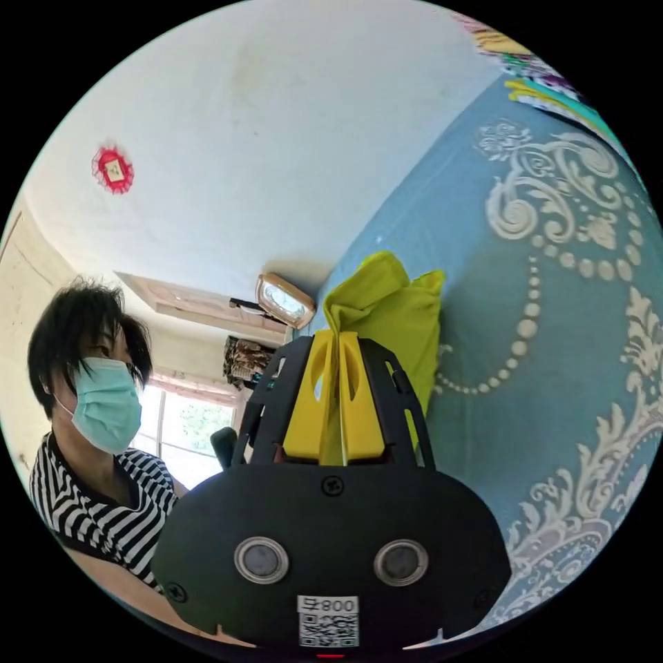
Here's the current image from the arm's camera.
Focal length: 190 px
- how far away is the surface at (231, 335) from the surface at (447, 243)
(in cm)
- About 269.7cm, straight-line.
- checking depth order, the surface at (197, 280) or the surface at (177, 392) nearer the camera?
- Going with the surface at (197, 280).
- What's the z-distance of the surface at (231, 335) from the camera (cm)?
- Roughly 243.1cm from the viewpoint.
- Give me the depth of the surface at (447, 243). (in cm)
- 26.4cm, roughly.
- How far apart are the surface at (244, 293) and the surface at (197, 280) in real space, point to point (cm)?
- Around 35.2cm, point to point.
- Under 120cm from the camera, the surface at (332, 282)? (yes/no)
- Yes
